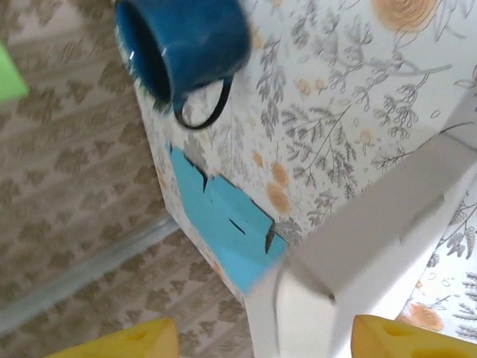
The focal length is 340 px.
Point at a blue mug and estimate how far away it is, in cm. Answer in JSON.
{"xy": [185, 43], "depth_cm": 25.7}
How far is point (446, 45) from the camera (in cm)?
17.6
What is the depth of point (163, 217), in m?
1.013
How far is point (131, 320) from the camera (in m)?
0.876
